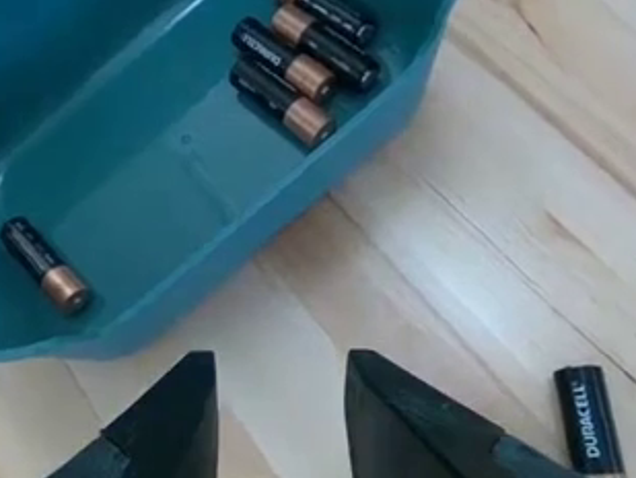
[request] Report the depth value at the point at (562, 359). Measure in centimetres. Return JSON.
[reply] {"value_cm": 22.8}
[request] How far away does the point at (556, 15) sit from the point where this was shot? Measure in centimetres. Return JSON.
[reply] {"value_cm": 27.5}
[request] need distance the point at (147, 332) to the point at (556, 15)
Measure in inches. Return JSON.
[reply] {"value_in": 7.7}
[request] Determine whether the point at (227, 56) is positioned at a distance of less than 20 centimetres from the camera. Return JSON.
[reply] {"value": false}
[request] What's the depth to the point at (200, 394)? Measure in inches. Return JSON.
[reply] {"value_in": 3.3}
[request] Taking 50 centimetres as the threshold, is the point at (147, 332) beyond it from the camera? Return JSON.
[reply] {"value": false}
